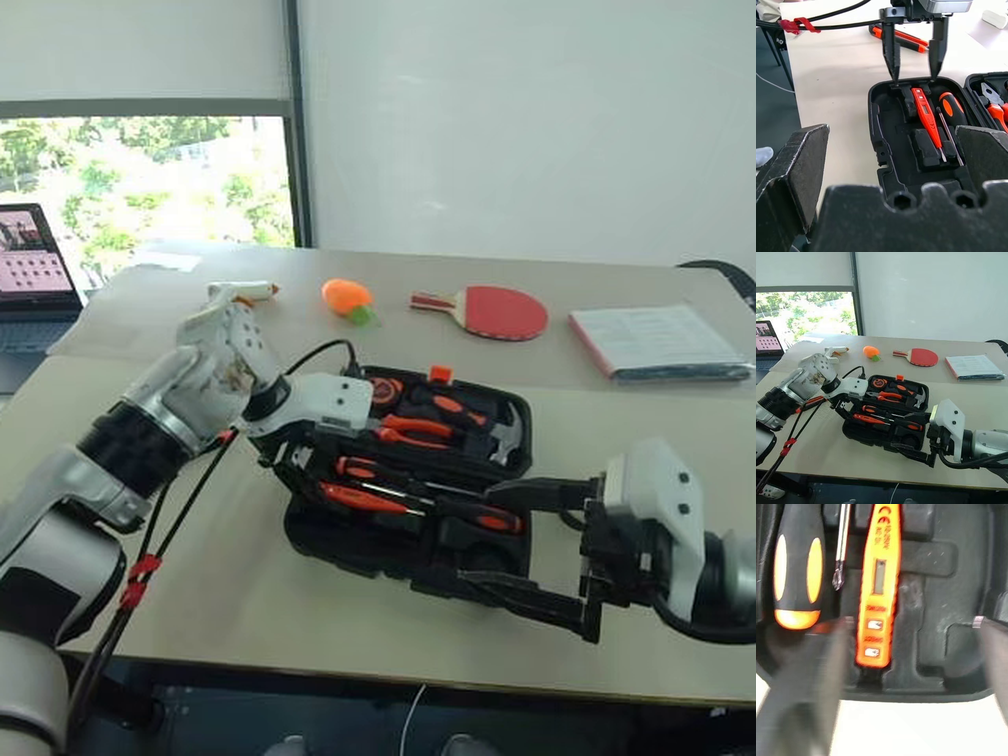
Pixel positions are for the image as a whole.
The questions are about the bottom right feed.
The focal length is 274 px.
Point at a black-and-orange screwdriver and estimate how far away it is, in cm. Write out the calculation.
Position in the image: (798, 562)
Endpoints: (777, 540), (824, 543)
Apparent span = sqrt((824 - 777)^2 + (543 - 540)^2) = 47 px
Real span: about 2.1 cm
Distance = focal length * real span / apparent span = 274 * 2.1 / 47 = 12.2 cm
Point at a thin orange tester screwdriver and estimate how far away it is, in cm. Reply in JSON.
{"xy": [877, 570], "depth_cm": 13.0}
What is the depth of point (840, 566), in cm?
13.7
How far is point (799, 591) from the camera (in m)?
0.126
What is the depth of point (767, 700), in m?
0.087
